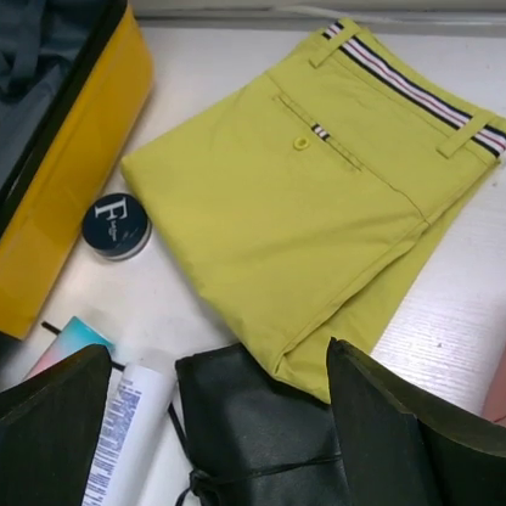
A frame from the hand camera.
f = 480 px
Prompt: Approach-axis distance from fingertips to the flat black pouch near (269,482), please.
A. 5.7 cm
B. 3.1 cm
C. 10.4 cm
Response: B

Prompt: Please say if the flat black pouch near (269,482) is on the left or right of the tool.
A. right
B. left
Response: A

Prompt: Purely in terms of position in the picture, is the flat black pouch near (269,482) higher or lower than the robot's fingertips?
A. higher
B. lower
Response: B

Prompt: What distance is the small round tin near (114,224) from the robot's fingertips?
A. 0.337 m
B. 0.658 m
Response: A

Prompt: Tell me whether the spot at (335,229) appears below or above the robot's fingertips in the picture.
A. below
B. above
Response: B

